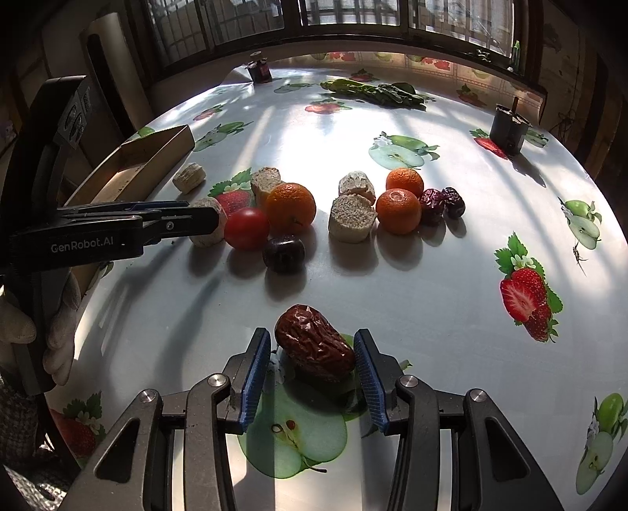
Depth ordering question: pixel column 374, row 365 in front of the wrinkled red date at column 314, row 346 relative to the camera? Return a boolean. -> true
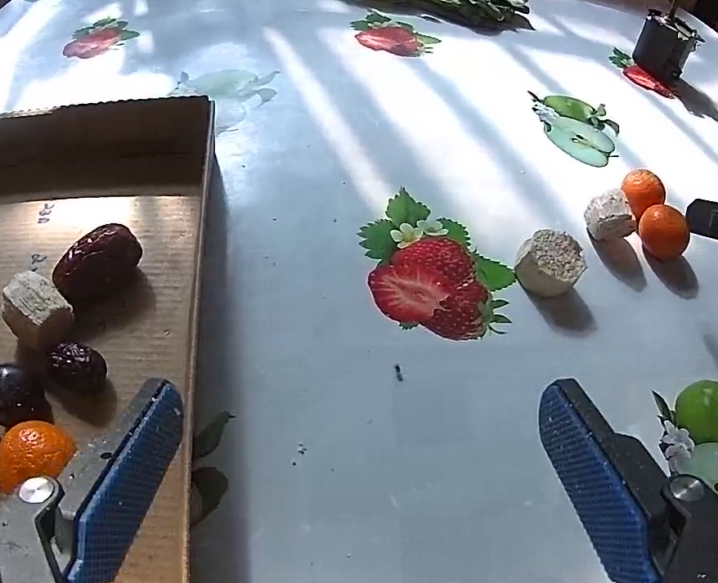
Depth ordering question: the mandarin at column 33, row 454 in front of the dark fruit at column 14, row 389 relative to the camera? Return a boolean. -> true
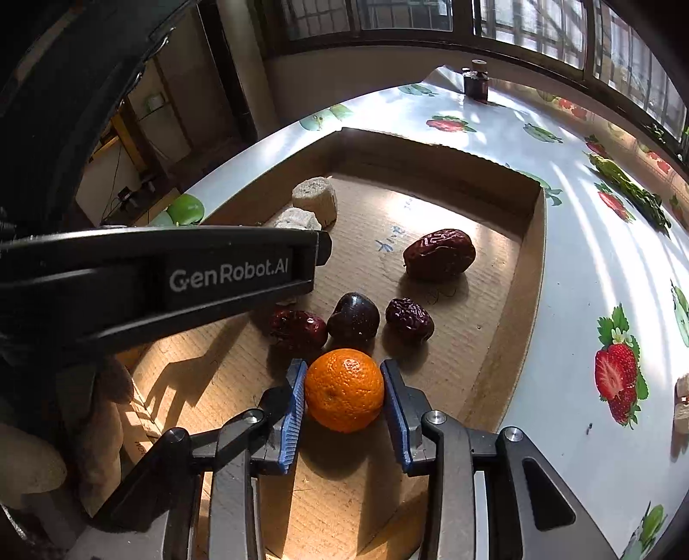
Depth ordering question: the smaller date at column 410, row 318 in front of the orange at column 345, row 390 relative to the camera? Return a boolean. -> false
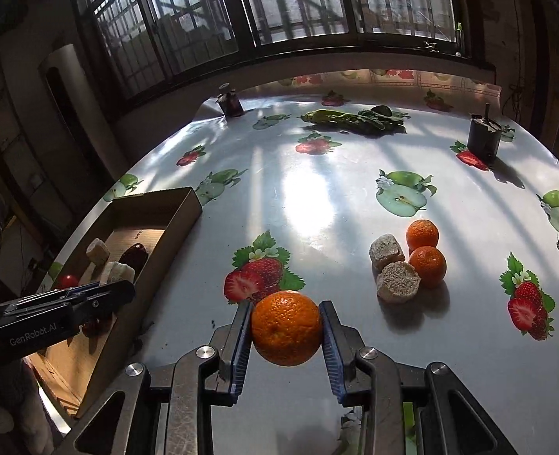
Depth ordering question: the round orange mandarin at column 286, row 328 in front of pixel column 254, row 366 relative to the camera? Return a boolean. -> true
